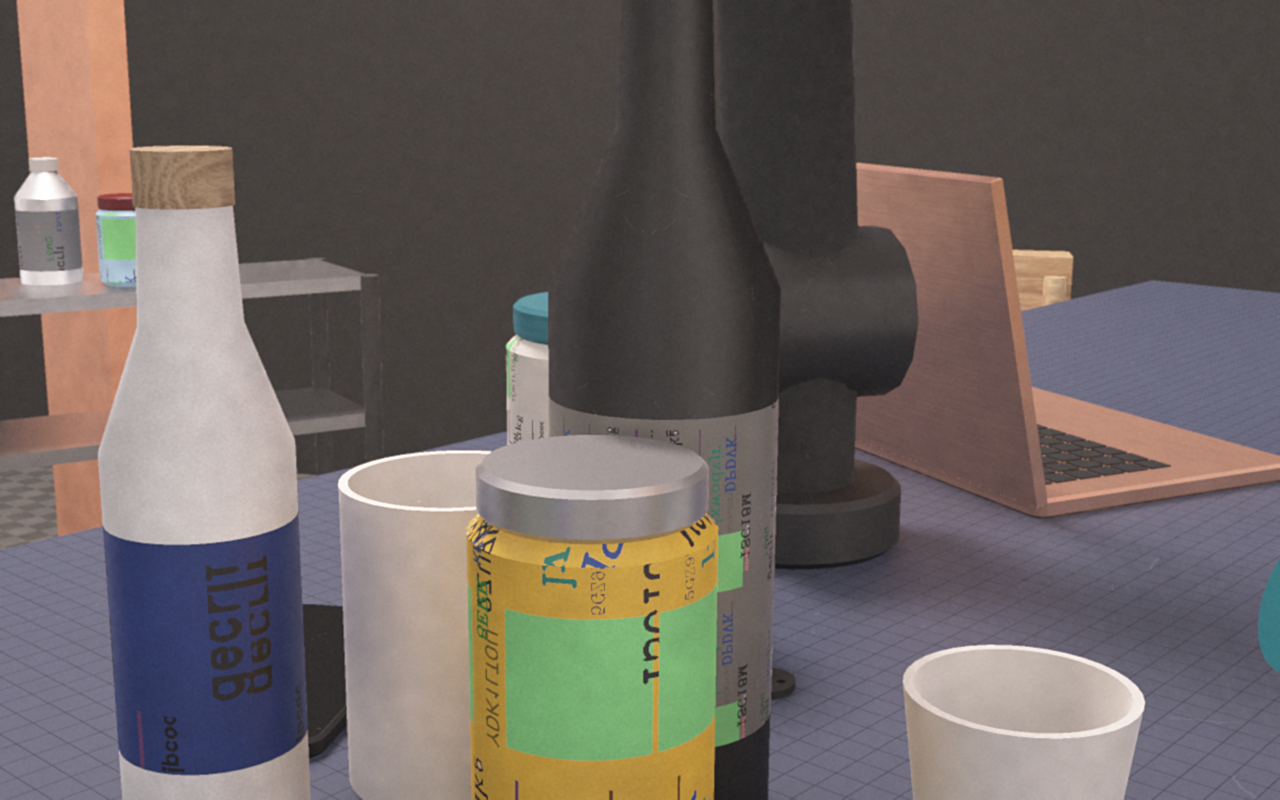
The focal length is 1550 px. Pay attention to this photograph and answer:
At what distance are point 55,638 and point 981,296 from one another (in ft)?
1.692

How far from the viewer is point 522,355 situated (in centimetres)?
67.2

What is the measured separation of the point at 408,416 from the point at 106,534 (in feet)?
11.747

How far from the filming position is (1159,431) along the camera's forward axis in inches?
41.78

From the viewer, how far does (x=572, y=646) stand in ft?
1.366

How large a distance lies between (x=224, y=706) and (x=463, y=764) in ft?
0.303

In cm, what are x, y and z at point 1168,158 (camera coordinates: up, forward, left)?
(54.3, 347.4, -118.7)

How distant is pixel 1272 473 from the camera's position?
3.194ft

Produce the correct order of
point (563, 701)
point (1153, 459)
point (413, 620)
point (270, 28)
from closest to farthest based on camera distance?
point (563, 701) → point (413, 620) → point (1153, 459) → point (270, 28)

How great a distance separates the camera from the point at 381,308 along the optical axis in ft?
13.078

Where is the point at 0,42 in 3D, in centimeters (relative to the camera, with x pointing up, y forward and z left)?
(94.3, 407.8, 168.6)

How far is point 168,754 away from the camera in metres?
0.480

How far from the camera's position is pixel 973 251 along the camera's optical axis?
86.4 centimetres

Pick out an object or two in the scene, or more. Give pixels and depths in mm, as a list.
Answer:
- bottle (200, 514): 464 mm

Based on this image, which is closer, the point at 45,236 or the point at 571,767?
the point at 571,767

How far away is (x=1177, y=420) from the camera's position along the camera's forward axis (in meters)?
1.148

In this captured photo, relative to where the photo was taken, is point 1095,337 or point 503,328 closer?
point 1095,337

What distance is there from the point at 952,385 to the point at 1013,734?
529 millimetres
